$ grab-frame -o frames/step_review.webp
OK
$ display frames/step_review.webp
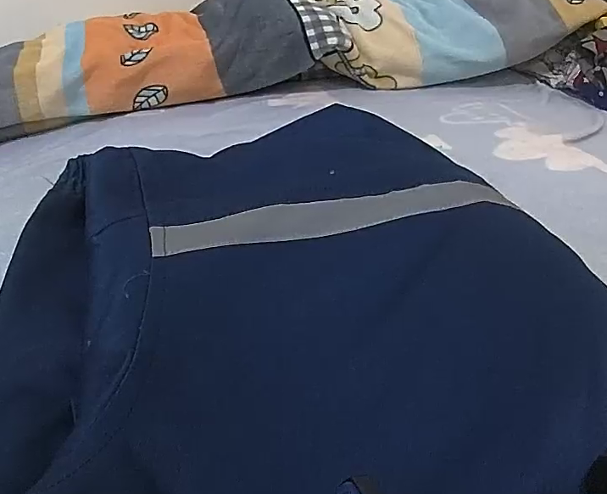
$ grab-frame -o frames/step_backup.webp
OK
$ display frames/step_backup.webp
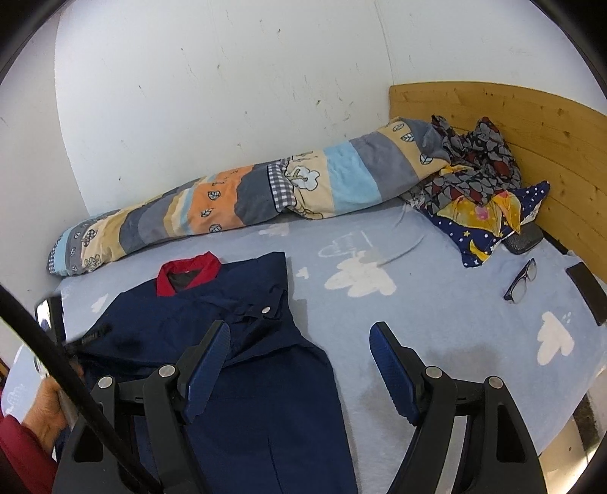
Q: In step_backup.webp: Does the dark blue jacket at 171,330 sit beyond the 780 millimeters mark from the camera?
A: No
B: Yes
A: A
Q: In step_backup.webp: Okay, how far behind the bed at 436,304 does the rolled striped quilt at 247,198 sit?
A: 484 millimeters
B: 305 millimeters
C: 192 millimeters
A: B
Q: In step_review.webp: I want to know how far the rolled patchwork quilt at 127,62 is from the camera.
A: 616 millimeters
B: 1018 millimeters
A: A
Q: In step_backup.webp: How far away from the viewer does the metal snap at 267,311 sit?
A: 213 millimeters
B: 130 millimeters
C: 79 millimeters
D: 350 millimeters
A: D
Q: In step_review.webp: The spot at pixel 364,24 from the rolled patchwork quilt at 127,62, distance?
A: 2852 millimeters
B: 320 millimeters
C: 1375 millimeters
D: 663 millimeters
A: B
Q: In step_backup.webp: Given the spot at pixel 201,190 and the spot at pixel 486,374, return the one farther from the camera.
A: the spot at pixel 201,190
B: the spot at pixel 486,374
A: A
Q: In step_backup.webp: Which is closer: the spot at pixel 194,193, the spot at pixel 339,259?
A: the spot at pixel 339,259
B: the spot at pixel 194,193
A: A
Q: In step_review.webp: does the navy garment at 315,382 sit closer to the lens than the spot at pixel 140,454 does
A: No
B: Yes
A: A
